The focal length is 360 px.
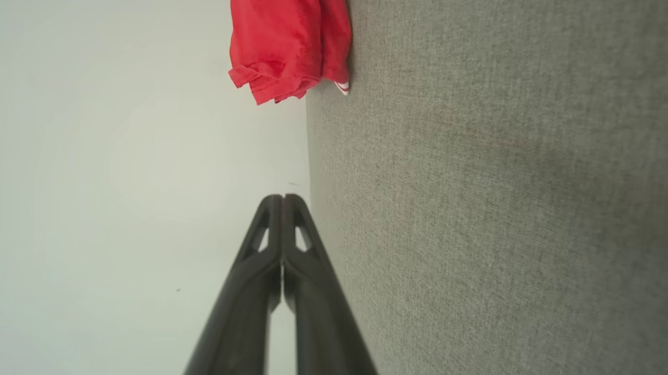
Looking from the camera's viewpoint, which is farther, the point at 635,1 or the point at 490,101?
the point at 490,101

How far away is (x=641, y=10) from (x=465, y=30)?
2.91 inches

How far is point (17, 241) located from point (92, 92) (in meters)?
0.274

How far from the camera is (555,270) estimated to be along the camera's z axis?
14.3 cm

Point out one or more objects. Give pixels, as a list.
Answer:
- garment [285, 0]

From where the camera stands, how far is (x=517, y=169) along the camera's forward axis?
6.08 inches

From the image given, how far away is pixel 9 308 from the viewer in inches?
21.11

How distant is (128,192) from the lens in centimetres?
54.5

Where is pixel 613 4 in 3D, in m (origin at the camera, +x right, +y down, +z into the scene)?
(0.086, -0.057, 0.117)

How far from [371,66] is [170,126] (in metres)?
0.391

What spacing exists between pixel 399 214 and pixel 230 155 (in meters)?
0.409

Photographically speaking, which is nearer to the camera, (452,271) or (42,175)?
(452,271)

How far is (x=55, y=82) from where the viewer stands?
474mm

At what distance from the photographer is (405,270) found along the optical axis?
0.234 meters

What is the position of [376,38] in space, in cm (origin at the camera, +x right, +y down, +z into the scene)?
(2.8, -10.3, 25.5)

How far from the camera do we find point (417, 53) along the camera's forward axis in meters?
0.211

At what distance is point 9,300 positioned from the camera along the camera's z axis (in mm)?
532

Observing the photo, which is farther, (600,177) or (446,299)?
(446,299)
